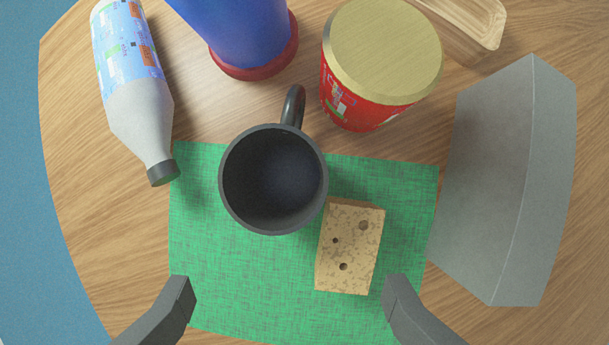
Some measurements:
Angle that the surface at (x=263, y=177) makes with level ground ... 0°
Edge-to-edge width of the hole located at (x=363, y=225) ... 8mm
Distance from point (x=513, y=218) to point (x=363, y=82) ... 122mm
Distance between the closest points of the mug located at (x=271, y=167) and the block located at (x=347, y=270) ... 7mm
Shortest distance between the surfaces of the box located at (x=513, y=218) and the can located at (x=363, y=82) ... 66mm
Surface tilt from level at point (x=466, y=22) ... 0°
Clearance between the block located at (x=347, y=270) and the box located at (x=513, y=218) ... 64mm
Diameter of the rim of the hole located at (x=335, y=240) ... 4mm
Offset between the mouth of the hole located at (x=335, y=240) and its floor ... 8mm
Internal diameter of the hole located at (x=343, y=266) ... 6mm
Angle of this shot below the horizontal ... 88°
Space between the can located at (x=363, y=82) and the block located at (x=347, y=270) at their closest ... 61mm
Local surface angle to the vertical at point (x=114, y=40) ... 71°
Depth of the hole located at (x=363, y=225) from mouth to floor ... 5mm
